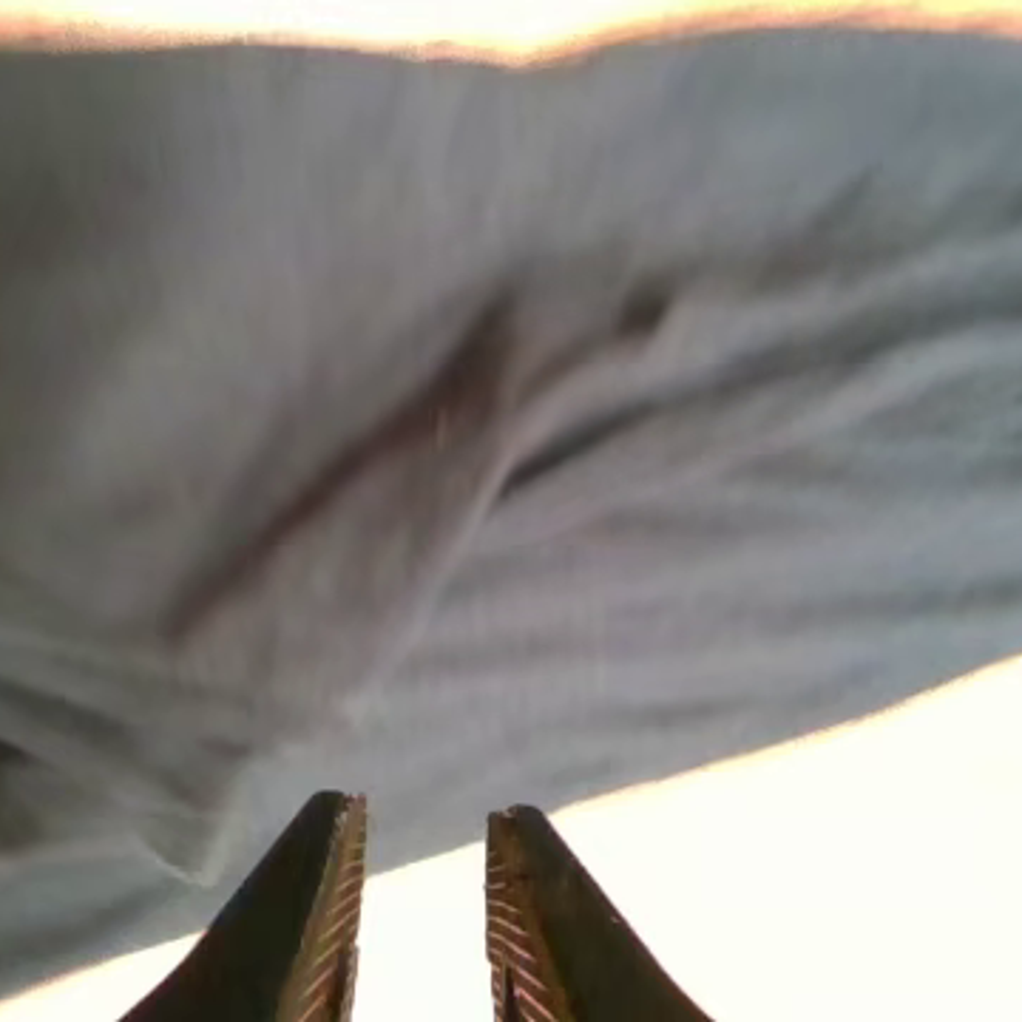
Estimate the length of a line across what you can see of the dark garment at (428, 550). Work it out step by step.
Real size ≈ 16.3 cm
Endpoints: (418, 64), (435, 850)
Size in pixels = sqrt((435 - 418)^2 + (850 - 64)^2) = 786 px
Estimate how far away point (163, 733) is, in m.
0.178
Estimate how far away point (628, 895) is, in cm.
24.1
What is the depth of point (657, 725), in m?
0.225
